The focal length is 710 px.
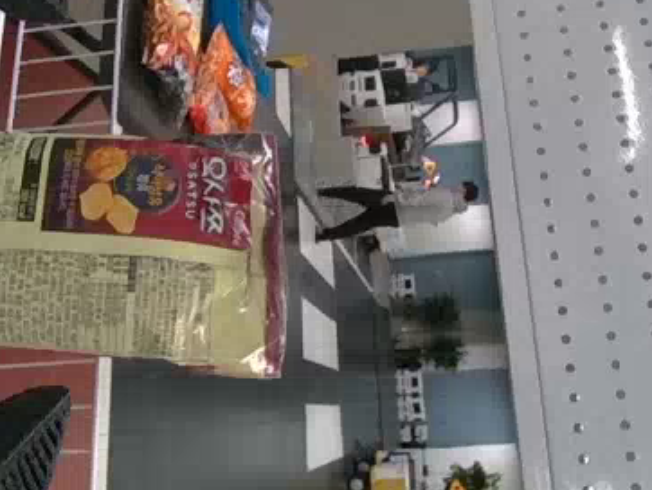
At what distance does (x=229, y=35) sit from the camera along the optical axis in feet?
5.431

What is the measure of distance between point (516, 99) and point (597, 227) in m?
0.093

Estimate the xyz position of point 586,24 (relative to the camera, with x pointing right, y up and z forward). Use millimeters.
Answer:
(164, 140, 434)

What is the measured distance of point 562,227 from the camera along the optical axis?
0.409 m

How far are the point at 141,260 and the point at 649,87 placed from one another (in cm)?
31.7

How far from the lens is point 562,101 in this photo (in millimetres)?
426

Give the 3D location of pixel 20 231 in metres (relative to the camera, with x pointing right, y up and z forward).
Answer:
(-0.163, 0.008, 0.385)

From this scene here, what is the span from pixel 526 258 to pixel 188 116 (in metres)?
1.139

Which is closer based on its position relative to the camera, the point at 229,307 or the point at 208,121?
the point at 229,307

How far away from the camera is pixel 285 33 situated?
2.537 meters

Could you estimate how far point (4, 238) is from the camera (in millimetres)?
384

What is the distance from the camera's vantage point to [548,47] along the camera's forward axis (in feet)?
1.427

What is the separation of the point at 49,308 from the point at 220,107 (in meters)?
1.212

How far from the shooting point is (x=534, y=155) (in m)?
0.421

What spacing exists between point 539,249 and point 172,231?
0.693ft

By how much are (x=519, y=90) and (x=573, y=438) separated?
20.6 centimetres

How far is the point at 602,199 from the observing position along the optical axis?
409 millimetres

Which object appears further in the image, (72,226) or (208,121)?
(208,121)

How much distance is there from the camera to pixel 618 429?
1.246 ft

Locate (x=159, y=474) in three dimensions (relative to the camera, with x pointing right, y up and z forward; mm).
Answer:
(-725, -1002, 3187)
